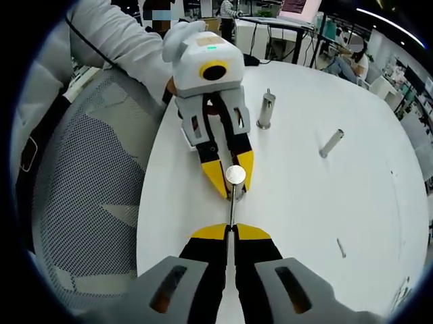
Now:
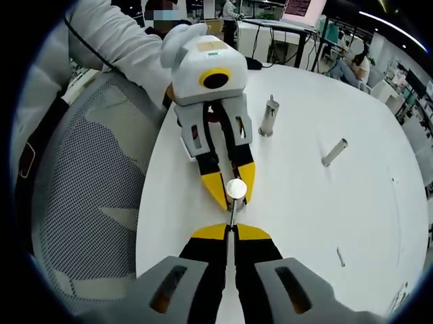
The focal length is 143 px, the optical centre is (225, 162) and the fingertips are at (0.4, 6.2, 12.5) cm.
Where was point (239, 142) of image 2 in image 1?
[237, 132]
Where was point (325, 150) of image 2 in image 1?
[322, 142]
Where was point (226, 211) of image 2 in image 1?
[226, 199]
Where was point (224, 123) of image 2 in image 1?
[223, 115]
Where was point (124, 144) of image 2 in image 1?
[125, 141]
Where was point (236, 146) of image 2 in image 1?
[235, 135]
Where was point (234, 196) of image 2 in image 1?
[233, 182]
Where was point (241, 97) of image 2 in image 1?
[239, 89]
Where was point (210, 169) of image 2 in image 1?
[209, 157]
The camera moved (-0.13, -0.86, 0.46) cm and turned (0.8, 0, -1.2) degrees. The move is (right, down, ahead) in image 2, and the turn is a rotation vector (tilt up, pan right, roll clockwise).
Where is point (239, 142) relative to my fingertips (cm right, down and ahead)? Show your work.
Same point in image 1: (237, 132)
Lens distortion: small
Without the rotation = (237, 132) rotated by (-0.8, 0, 1.2) degrees = (238, 134)
Parallax in y = 134 - 142 = -8 px, too small to triangulate
Estimated depth ≈ 15.8 cm
Right of the camera = (x - centre x) × depth / focal length = (239 - 225) × 15.8 / 143 = 1.5 cm
Down from the camera = (y - centre y) × depth / focal length = (142 - 162) × 15.8 / 143 = -2.2 cm
From the fingertips = (right, down, depth) - fingertips = (1.5, -2.2, 15.8) - (0.4, 6.2, 12.5) = (1.1, -8.4, 3.3) cm
Is that point where the fingertips would close? no
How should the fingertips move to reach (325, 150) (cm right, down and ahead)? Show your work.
Same point in image 1: (322, 142)
Lens distortion: too large to triangulate
Estimated depth ≈ 22.4 cm
Right of the camera ≈ 19.1 cm
Down from the camera ≈ -2.4 cm
From the fingertips = (right, down, depth) - fingertips = (19.1, -2.4, 22.4) - (0.4, 6.2, 12.5) = (18.7, -8.6, 9.9) cm
Is that point where the fingertips would close? no
